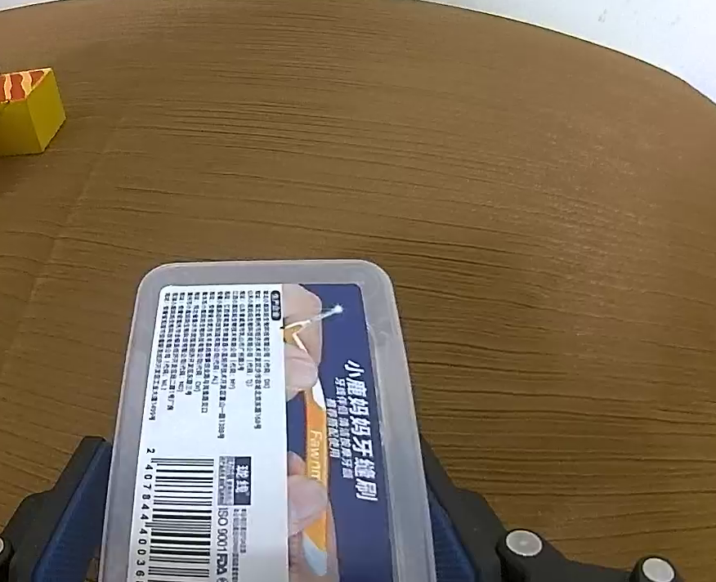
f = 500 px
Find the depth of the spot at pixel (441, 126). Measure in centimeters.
Around 22.4 cm.
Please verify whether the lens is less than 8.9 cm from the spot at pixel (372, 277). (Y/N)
N.
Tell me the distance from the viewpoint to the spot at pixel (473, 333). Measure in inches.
Around 6.1 in.
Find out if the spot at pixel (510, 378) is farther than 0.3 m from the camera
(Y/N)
N.
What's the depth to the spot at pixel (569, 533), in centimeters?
Around 12.1 cm.
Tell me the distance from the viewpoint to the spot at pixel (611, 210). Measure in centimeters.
Around 20.7 cm.
